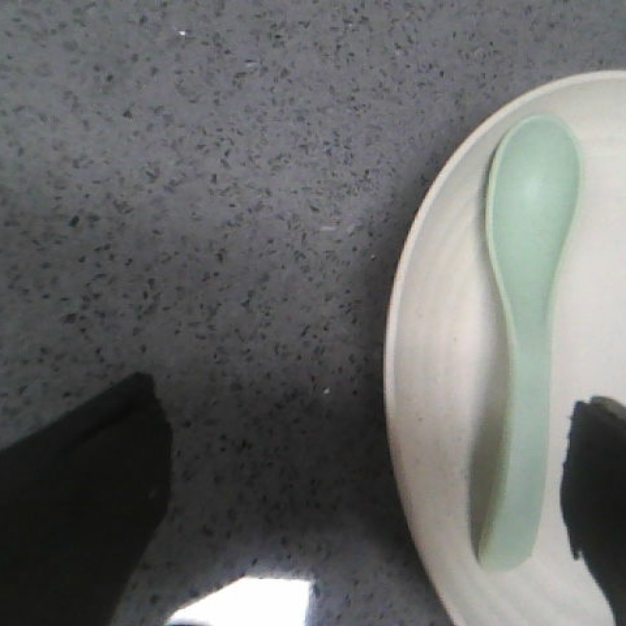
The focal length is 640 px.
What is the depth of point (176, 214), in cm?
20.3
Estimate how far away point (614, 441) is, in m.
0.09
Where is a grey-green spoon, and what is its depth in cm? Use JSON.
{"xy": [535, 166], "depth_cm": 22.4}
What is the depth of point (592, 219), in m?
0.26
